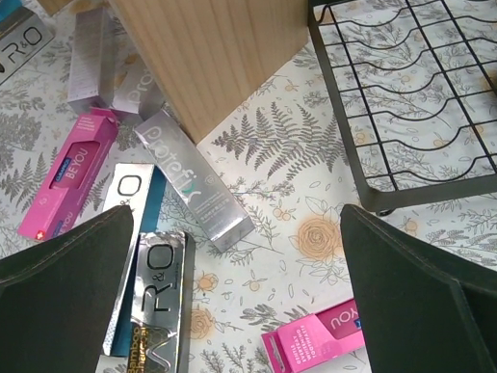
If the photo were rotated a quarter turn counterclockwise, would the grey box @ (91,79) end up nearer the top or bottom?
bottom
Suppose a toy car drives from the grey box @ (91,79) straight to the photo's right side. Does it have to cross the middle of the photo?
yes
